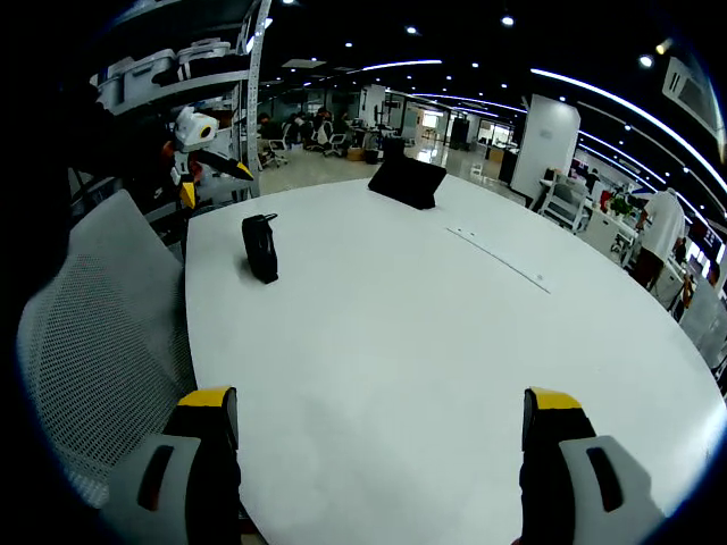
closer one? pixel column 442, row 125 / pixel column 410, row 325
Answer:
pixel column 410, row 325
Compute the depth of the tape measure located at column 259, row 245 in camera coordinates. I need it in cm.
Answer:
33.7 centimetres
Can you estimate how far pixel column 177, row 201 is from the tape measure located at column 259, row 245 in cm?
Answer:
92.2 centimetres
Could you tell me how far apart pixel column 485, row 212 and pixel column 459, row 243 really are in cm?
Answer:
30.9 centimetres
farther from camera: pixel column 558, row 159 or pixel column 485, row 212?
Answer:
pixel column 558, row 159
